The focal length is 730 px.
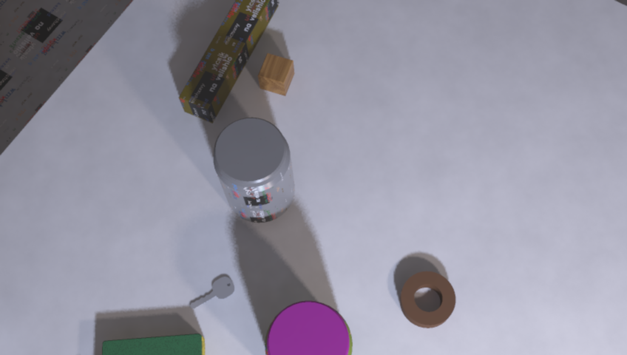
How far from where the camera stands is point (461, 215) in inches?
34.39

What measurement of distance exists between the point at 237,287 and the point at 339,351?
0.179m

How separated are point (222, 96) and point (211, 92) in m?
0.028

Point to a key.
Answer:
[217, 291]

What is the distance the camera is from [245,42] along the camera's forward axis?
3.031 ft

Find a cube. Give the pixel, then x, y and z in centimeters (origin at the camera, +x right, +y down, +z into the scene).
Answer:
[276, 74], at (-4.7, -13.0, 91.1)

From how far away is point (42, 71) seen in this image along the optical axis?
1803mm

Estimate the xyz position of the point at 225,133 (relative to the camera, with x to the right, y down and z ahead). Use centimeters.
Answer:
(-9.4, -4.7, 77.9)

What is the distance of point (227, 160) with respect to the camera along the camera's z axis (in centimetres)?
76.7

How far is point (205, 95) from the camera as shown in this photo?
0.896 m

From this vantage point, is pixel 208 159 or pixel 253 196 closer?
pixel 253 196

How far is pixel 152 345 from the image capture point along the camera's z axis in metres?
0.798

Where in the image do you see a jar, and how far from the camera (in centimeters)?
[254,169], 76.2 centimeters

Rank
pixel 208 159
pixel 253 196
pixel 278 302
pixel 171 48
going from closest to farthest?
pixel 253 196 < pixel 278 302 < pixel 208 159 < pixel 171 48

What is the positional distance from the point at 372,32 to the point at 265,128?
272 mm

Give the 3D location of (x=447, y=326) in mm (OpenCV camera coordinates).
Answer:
(153, 170, 825)

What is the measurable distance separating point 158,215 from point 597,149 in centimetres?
54.7

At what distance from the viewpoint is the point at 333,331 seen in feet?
2.376

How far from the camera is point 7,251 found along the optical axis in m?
0.870

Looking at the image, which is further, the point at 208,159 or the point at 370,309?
the point at 208,159
